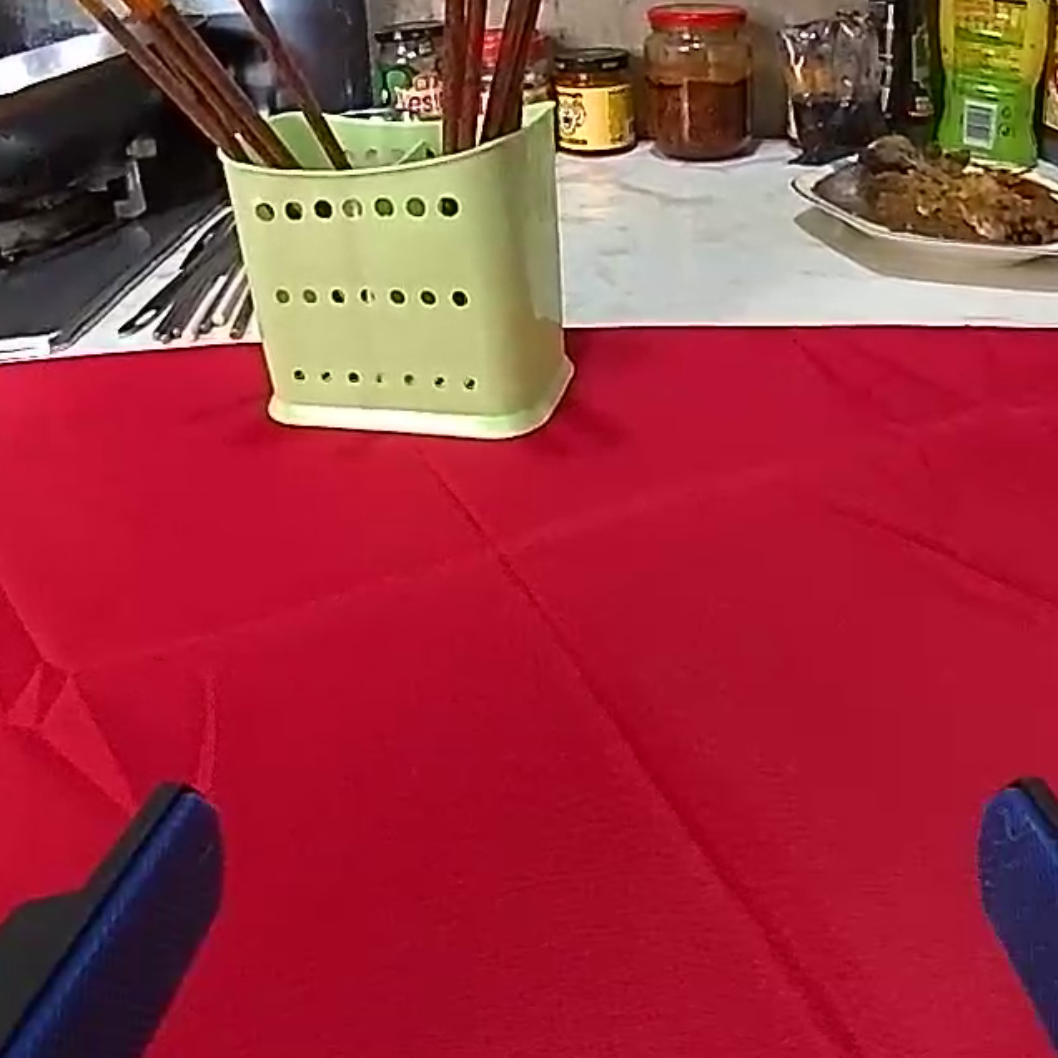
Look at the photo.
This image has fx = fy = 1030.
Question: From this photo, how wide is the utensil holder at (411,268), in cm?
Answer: I'd estimate 14.1 cm.

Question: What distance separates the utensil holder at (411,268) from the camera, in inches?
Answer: 16.6 in.

